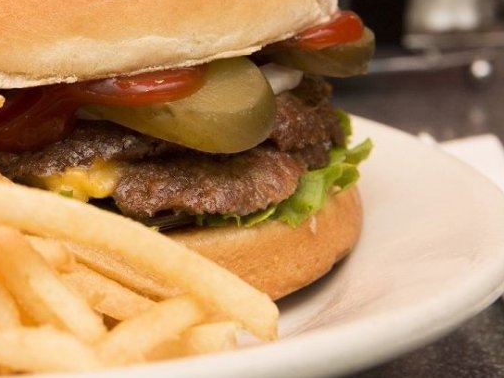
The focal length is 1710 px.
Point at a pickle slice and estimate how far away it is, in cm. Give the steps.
Pixel: (206, 111)
Endpoints: (88, 115), (274, 103)
Size in the image = sqrt((274 - 88)^2 + (115 - 103)^2) = 186 px
Real size ≈ 3.9 cm
Distance = focal length * real size / size in the image = 1710 * 3.9 / 186 = 35.9 cm
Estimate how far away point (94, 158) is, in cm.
36.2
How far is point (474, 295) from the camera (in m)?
0.312
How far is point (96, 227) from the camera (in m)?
0.293
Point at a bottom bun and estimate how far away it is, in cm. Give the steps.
Pixel: (284, 245)
Endpoints: (170, 235), (360, 231)
Size in the image = sqrt((360 - 170)^2 + (235 - 231)^2) = 190 px
Real size ≈ 4.1 cm
Distance = focal length * real size / size in the image = 1710 * 4.1 / 190 = 36.9 cm
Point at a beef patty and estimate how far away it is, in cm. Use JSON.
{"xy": [177, 163], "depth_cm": 36.7}
